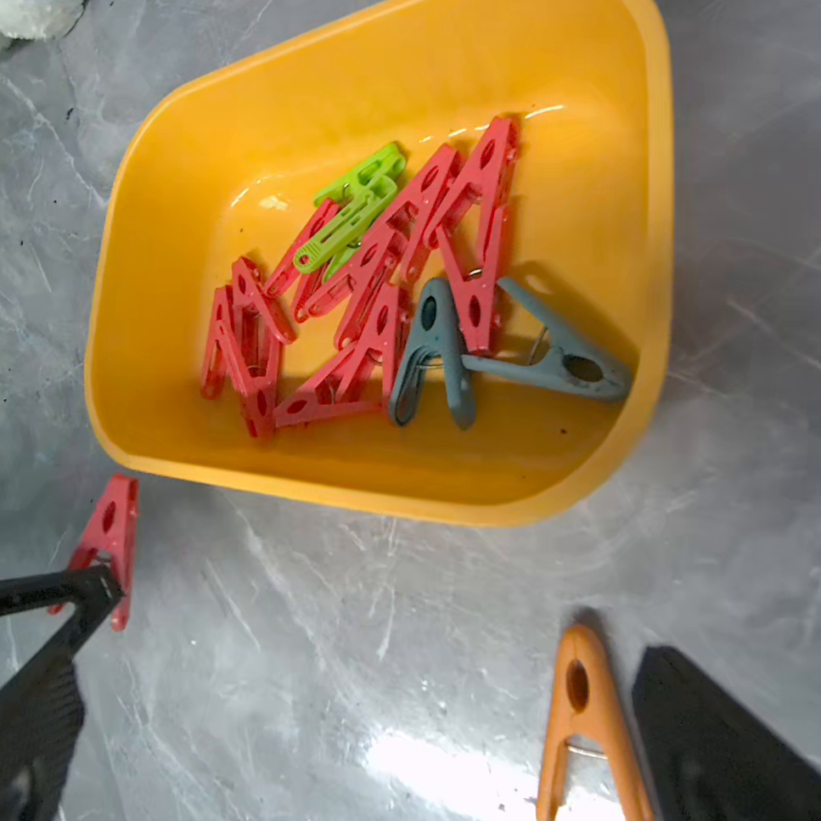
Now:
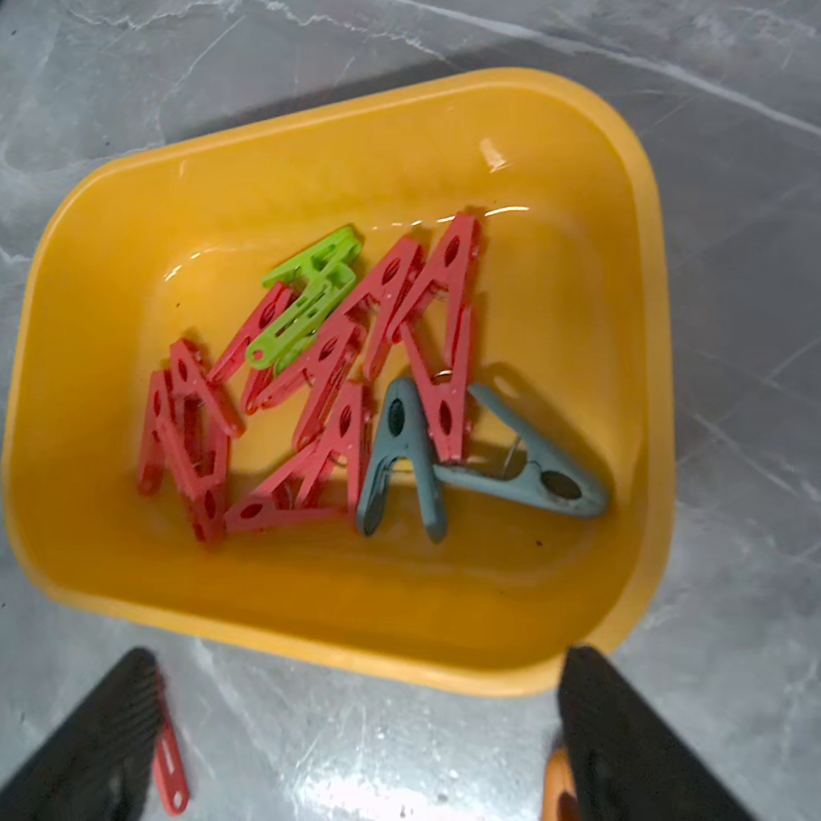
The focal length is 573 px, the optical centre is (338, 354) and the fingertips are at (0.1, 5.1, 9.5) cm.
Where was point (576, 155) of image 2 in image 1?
[604, 38]
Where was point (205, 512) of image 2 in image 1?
[256, 409]
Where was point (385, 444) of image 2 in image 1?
[418, 338]
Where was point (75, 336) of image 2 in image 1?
[150, 256]
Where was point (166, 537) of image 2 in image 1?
[225, 433]
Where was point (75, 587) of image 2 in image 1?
[140, 454]
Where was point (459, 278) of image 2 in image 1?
[493, 179]
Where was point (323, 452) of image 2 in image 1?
[361, 351]
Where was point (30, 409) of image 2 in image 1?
[109, 318]
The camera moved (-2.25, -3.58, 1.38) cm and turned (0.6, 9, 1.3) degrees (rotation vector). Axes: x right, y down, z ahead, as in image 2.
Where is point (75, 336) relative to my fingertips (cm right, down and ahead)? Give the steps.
In image 1: (150, 256)
Lens distortion: small
Without the rotation = (150, 256) rotated by (-0.6, -9, -1.3) degrees = (42, 261)
Shift in y = 261 - 336 = -75 px
Pixels from centre = 261 - 354 = -93 px
Depth = (focal length * move down - pixels from centre * move ahead) / shift = (573 * (-3.58) - (-93) * 1.38) / (-75) = (-2051.34 - (-128.34)) / (-75) = -1923 / (-75) = 25.6 cm
Right of the camera = (x - centre x) * depth / focal length = (75 - 338) * 25.6 / 573 = -11.8 cm
Down from the camera = (y - centre y) * depth / focal length = (336 - 354) * 25.6 / 573 = -0.8 cm
From the fingertips = (right, down, depth) - fingertips = (-11.8, -0.8, 25.6) - (0.1, 5.1, 9.5) = (-11.9, -5.9, 16.1) cm
Between the fingers? no
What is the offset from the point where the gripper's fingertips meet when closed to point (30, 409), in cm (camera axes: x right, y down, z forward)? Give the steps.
In image 1: (109, 318)
Lens distortion: small
Without the rotation = (109, 318) rotated by (-0.6, -9, -1.3) degrees = (-4, 328)
Shift in y = 328 - 409 = -81 px
Pixels from centre = 328 - 354 = -26 px
Depth = (focal length * move down - pixels from centre * move ahead) / shift = (573 * (-3.58) - (-26) * 1.38) / (-81) = (-2051.34 - (-35.88)) / (-81) = -2015.46 / (-81) = 24.9 cm
Right of the camera ≈ -13.5 cm
Down from the camera ≈ 2.2 cm
From the fingertips = (right, down, depth) - fingertips = (-13.5, 2.2, 24.9) - (0.1, 5.1, 9.5) = (-13.6, -2.9, 15.4) cm
Between the fingers? no
